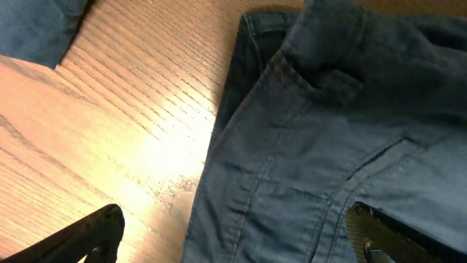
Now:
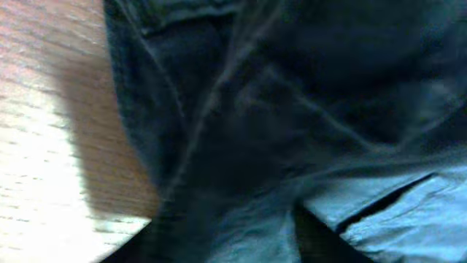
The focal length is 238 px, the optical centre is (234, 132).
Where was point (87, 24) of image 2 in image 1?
out of view
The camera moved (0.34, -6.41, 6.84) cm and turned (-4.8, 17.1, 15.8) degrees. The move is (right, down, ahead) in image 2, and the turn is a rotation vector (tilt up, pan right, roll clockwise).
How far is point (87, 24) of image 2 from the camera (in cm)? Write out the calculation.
In image 1: out of view, so can't triangulate
Depth by eye ≈ 6.7 cm
